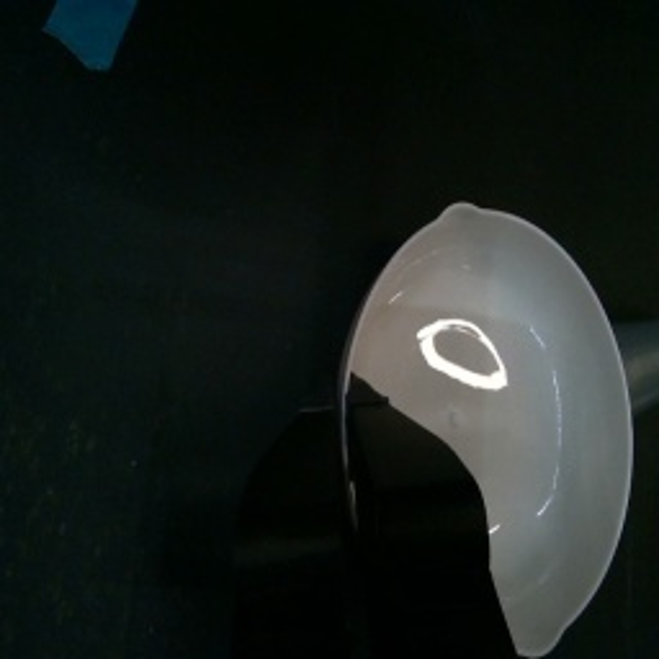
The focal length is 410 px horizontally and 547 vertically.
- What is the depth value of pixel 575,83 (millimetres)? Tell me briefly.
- The depth of pixel 575,83 is 185 millimetres.
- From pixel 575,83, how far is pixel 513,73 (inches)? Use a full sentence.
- Measured in 3D, the distance from pixel 575,83 to pixel 513,73 is 1.3 inches.
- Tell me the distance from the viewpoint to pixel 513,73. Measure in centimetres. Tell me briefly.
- Pixel 513,73 is at a depth of 17.7 centimetres.
